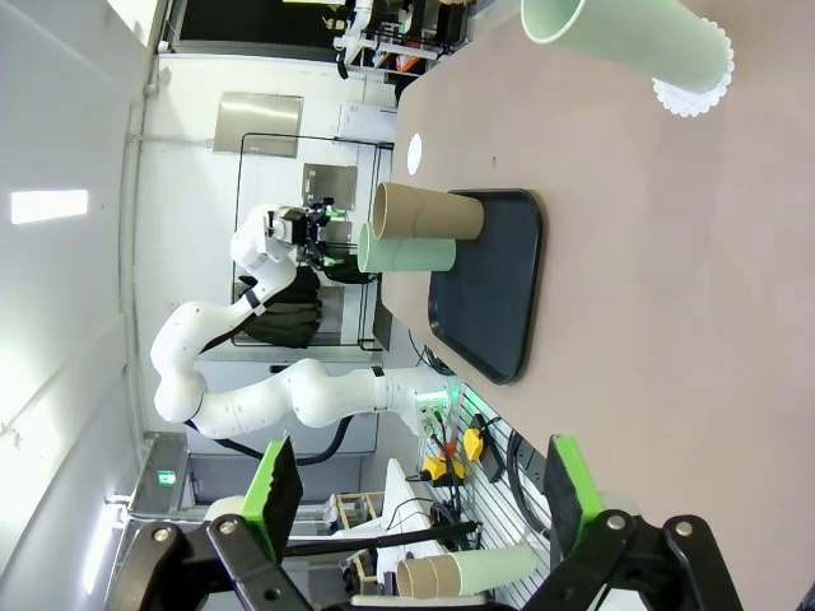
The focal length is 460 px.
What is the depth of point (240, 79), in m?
3.76
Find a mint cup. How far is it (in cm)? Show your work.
Position in the image: (377, 255)
Edges: (358, 247), (455, 247)
Apparent size = 455 - 358 = 97 px
Actual size ~ 16.9 cm
Depth = focal length * actual size / apparent size = 460 * 16.9 / 97 = 80.1 cm
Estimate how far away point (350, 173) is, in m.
4.27
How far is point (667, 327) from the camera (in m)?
0.36
